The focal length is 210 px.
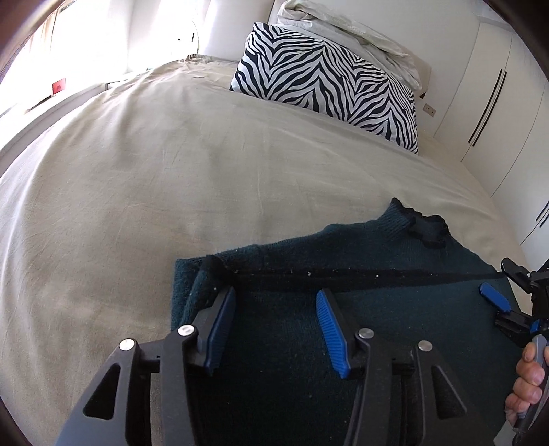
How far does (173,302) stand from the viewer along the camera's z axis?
9.7cm

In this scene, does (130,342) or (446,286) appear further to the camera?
(446,286)

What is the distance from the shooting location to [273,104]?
38.9 cm

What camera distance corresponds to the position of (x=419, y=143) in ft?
1.943

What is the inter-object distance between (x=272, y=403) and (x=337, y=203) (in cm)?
17.3

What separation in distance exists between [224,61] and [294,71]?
3.204 feet

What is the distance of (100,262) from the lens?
10.0cm

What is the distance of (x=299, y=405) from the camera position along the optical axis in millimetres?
75

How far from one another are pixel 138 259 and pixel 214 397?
0.092 metres

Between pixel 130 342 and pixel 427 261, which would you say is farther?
pixel 427 261

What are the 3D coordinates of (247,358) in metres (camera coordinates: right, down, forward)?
(-0.013, 0.058, 0.088)

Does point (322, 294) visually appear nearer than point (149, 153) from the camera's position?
Yes

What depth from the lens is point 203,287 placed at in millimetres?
98

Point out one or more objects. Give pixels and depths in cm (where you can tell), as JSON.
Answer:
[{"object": "dark teal sweater", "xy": [377, 274], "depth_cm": 13.9}, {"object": "zebra-striped pillow", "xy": [326, 82], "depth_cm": 41.8}, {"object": "crumpled white duvet", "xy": [347, 31]}, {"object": "beige bed", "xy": [171, 178], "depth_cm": 16.6}]

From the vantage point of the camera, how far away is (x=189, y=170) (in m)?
0.179

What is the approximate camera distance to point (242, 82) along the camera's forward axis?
1.404 feet

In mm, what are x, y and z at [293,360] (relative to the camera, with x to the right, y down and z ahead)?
(10, 61, 91)

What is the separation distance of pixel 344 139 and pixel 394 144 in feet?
0.790
